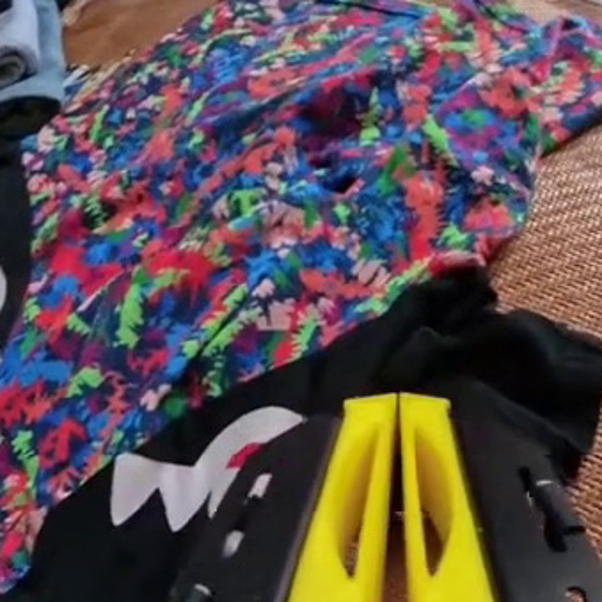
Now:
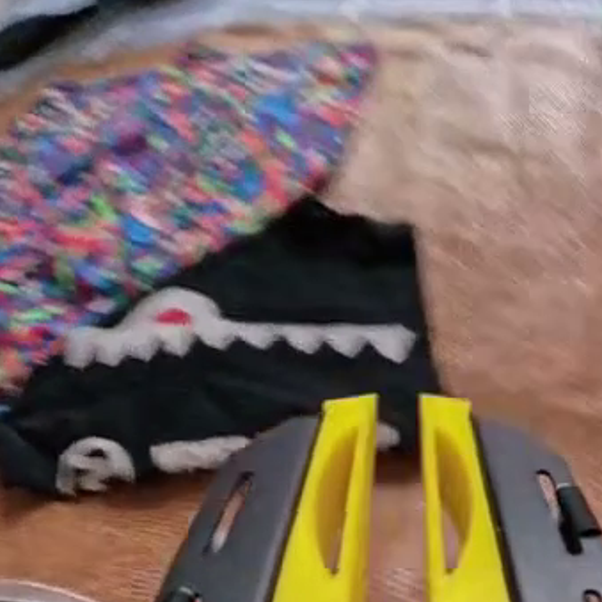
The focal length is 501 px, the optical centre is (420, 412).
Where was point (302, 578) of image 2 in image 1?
moved
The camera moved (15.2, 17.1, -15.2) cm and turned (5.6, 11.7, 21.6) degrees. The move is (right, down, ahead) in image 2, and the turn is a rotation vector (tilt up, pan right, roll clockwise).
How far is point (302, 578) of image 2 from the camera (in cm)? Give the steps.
Match in image 1: it moved, so can't triangulate
Depth ~ 7.5 cm
